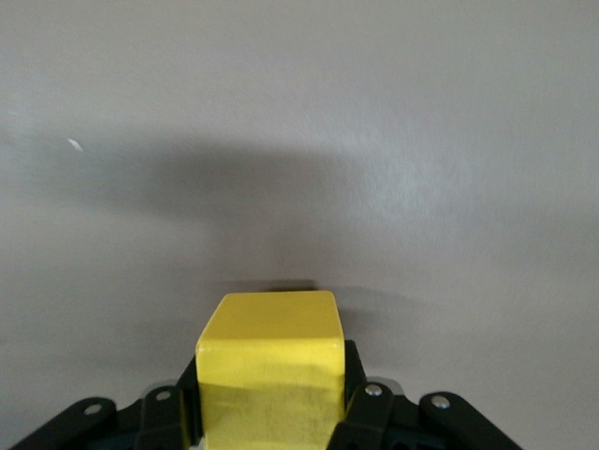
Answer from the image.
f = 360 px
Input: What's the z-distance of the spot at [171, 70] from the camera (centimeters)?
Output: about 17 centimeters
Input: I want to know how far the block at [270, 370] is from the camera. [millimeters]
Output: about 118 millimeters
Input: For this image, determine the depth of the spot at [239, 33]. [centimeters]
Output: about 17 centimeters
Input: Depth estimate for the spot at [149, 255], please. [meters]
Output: about 0.18 meters
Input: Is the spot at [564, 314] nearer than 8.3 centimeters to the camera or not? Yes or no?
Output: no
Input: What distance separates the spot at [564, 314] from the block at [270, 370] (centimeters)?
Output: about 16 centimeters
